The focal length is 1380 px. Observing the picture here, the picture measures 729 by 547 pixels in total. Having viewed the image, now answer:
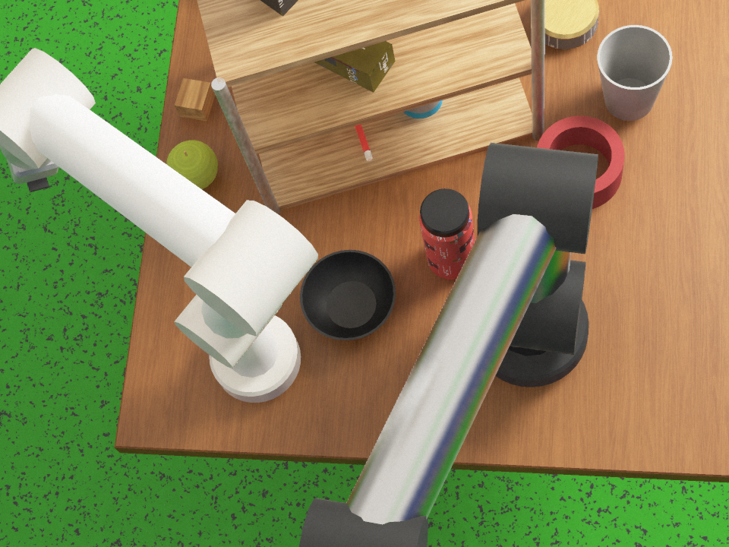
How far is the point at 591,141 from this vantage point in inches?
67.59

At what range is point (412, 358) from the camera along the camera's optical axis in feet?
5.437

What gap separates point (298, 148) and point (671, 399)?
1.842 feet

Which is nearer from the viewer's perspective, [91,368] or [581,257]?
[581,257]

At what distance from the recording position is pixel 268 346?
159.3 cm

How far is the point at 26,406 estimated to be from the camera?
2364 millimetres

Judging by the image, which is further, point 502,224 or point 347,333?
point 347,333

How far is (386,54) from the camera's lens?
1.573 m

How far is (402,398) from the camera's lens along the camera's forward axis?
4.577 feet

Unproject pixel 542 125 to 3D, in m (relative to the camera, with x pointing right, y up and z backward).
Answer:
(0.221, 0.183, -1.709)

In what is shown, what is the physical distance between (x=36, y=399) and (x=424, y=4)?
1.219 m

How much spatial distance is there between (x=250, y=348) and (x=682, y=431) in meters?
0.504

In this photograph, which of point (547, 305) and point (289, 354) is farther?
point (289, 354)

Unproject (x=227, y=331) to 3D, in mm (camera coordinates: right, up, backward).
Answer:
(-142, -60, -1424)

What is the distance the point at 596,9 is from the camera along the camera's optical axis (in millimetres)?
1761

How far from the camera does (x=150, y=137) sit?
252.7 cm

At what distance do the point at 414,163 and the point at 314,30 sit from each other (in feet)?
1.083
